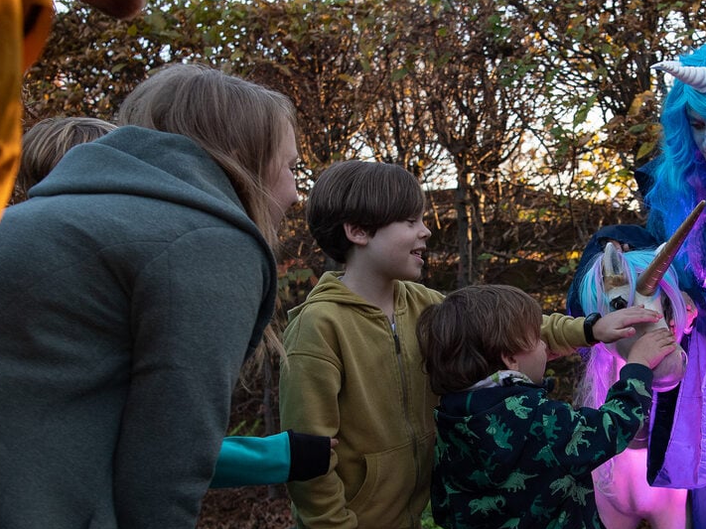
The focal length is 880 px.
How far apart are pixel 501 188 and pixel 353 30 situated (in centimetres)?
123

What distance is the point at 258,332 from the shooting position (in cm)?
150

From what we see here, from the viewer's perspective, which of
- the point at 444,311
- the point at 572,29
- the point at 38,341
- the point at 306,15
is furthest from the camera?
the point at 306,15

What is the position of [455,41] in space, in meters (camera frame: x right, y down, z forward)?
(0.54, -1.18, 4.65)

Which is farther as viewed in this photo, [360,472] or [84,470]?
[360,472]

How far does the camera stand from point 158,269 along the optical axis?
1.29m

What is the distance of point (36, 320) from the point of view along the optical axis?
1252 millimetres

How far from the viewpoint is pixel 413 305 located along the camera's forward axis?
268 centimetres

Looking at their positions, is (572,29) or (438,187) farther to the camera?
(438,187)

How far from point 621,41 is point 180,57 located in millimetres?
2391

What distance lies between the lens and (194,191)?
1.39 m

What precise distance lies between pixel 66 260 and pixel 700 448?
6.52 ft

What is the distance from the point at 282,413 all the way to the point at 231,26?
3.08 m

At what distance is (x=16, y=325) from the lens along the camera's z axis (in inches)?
49.0

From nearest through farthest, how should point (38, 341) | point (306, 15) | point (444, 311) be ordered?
point (38, 341) < point (444, 311) < point (306, 15)

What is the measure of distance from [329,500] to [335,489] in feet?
0.11

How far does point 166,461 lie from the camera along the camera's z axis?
1287 mm

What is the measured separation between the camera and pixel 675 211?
2.72 metres

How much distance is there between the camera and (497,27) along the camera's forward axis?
175 inches

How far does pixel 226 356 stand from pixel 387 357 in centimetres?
125

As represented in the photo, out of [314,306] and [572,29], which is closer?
[314,306]

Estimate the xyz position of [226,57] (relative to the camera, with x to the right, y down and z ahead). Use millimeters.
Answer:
(-701, -1154, 4894)

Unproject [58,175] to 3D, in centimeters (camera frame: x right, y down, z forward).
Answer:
(-48, -15, 144)
